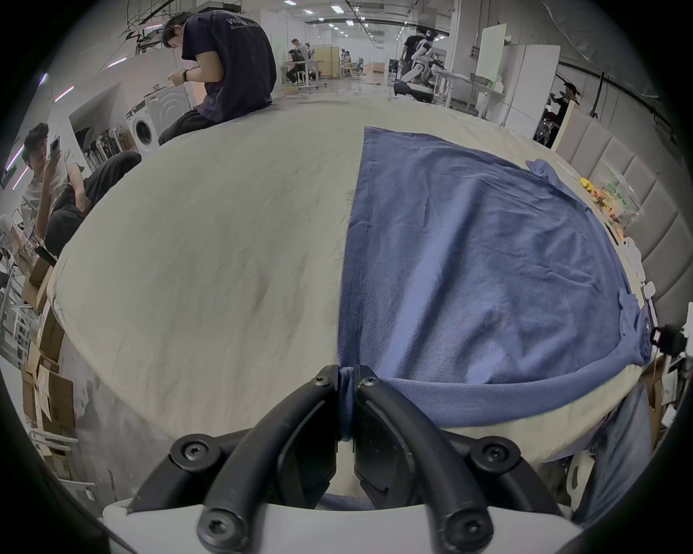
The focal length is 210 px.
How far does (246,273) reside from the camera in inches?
6.54

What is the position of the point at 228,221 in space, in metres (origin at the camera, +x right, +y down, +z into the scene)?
(-0.132, -0.062, 0.203)

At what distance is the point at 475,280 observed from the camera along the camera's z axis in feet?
0.53

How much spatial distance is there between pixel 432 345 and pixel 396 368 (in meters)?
0.03

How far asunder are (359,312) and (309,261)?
0.06 metres

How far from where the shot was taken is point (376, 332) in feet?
0.46

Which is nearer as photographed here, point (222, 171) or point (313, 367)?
point (313, 367)

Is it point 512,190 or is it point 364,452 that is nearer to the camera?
point 364,452

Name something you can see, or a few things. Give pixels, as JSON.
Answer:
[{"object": "person", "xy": [230, 65]}]

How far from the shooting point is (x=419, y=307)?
0.15m

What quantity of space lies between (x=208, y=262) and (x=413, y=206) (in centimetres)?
22.2

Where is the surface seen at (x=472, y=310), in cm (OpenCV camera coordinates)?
(10.0, 2.7, 14.4)

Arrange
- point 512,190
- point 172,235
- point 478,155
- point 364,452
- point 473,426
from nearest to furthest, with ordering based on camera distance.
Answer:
point 364,452, point 473,426, point 172,235, point 512,190, point 478,155

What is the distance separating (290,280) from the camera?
0.537 ft

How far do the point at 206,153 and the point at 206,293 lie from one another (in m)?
0.39

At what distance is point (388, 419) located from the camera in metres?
0.06

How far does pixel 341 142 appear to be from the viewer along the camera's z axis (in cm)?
31.6

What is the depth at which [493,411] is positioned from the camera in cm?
9.7
